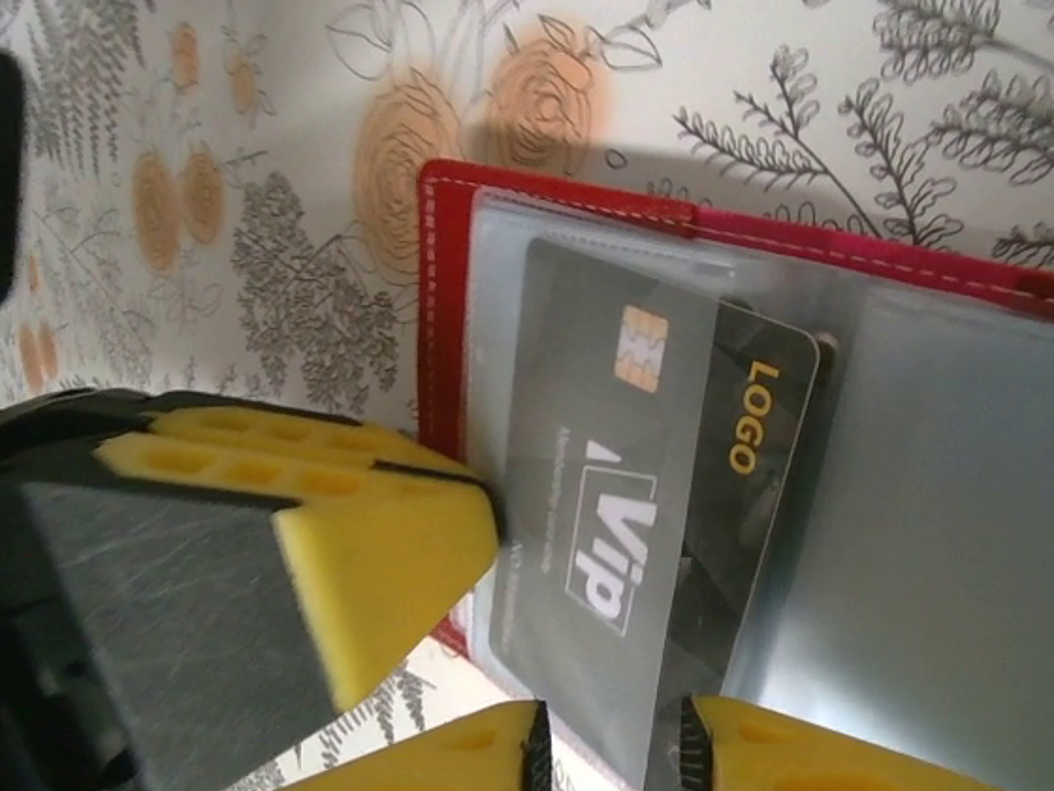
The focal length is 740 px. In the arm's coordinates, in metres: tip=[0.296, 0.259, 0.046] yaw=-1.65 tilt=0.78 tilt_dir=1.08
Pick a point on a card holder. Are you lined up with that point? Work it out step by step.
Card holder: at (975, 601)
Going straight down, the gripper lands at: (717, 671)
Gap right in the image ≈ 0.036 m
Gap up in the image ≈ 0.019 m
Image right, in the arm's axes = (cos(yaw), sin(yaw)) = (cos(-1.65), sin(-1.65)) = (-0.079, -0.997)
Image up, in the arm's axes = (-sin(yaw), cos(yaw)) = (0.997, -0.079)
Move = gap right × image right + gap up × image up = 0.036 × (-0.079, -0.997) + 0.019 × (0.997, -0.079) = (0.016, -0.037) m
Target = tip + move = (0.296, 0.259) + (0.016, -0.037) = (0.312, 0.222) m
Length of the move = √(0.016² + (-0.037)²) = 0.040 m
Lined up (within 0.02 m)? 0.040 ≥ 0.02, so no
